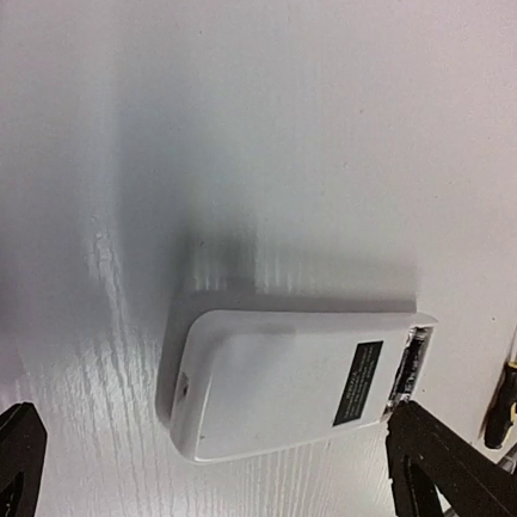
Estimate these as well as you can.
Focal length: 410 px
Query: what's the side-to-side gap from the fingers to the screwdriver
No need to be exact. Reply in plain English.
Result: Relative to the jaws, the side-to-side position of the screwdriver is 25 centimeters to the right.
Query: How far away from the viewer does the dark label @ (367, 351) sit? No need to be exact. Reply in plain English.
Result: The dark label is at a depth of 15 centimeters.
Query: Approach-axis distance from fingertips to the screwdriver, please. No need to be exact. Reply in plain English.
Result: For the fingertips to be even with the screwdriver, the arm must advance 11 centimeters.
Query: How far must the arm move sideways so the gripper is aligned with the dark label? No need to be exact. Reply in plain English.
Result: For the fingers to line up with the dark label, the hand should shift 6 centimeters to the right.
